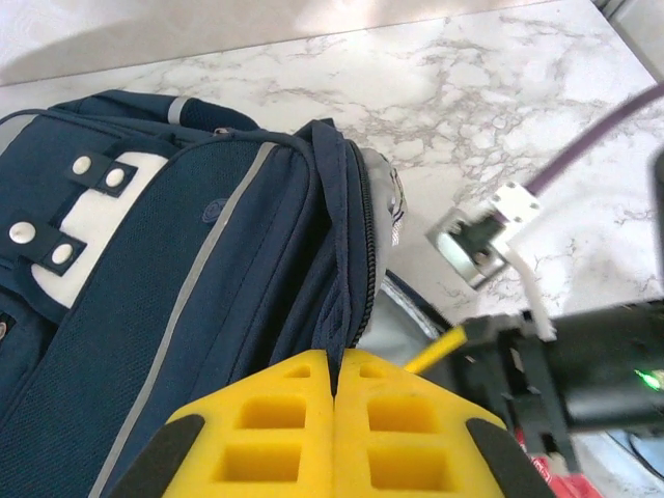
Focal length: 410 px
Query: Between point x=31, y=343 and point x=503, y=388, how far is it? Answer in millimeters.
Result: Measured in 3D, the distance from point x=503, y=388 to point x=31, y=343 is 272 millimeters.
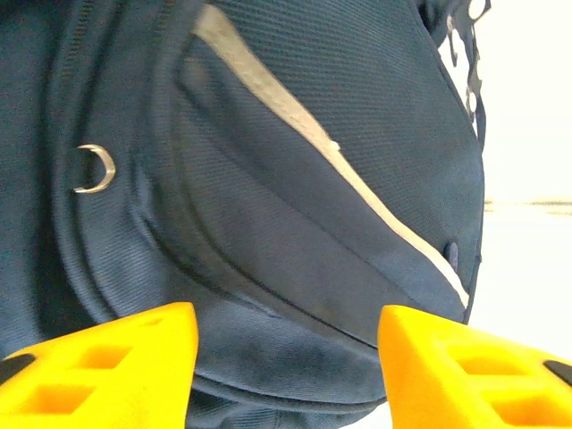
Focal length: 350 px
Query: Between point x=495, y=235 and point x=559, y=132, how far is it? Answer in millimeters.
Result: Measured in 3D, the distance from point x=559, y=132 to point x=495, y=235 is 273 millimeters.
